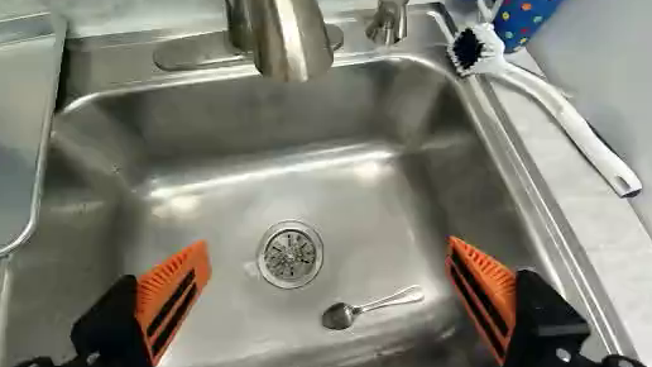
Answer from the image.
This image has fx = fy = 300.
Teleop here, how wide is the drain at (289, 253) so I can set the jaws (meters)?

0.11

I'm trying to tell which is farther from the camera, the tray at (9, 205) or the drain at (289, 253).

drain

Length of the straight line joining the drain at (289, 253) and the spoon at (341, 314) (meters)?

0.13

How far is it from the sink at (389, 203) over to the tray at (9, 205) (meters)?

0.51

